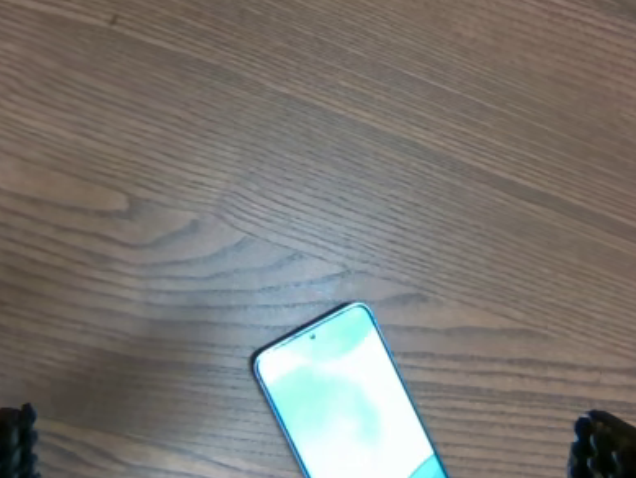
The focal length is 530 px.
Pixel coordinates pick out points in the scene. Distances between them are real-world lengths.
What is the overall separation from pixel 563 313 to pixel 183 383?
25.0cm

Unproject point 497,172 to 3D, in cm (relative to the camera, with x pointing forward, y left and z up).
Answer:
(35.8, -11.8, 4.3)

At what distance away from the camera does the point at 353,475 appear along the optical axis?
29.5 centimetres

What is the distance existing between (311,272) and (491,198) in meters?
0.132

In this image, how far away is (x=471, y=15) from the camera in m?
0.366

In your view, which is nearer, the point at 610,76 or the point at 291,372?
the point at 291,372

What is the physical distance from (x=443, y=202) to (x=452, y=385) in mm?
114

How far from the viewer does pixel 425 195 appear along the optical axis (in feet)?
1.113

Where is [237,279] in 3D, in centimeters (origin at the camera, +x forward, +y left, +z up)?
(29.7, 4.5, -2.3)

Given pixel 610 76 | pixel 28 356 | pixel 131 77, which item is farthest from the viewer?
pixel 610 76

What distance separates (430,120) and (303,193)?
0.100m

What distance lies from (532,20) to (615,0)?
0.078 meters

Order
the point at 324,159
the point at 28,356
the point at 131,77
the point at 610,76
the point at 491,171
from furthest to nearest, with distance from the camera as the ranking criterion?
the point at 610,76 > the point at 491,171 > the point at 324,159 > the point at 131,77 > the point at 28,356

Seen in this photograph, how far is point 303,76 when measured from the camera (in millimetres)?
324

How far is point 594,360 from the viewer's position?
0.363 m

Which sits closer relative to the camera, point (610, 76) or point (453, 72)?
point (453, 72)

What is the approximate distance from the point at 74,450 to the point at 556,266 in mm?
314

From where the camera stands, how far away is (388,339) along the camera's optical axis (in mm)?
320

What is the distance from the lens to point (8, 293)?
260 mm

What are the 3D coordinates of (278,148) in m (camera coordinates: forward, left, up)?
(0.314, 0.024, 0.053)

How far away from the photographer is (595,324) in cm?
36.7

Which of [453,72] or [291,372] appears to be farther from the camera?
[453,72]

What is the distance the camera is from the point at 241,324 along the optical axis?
0.294m
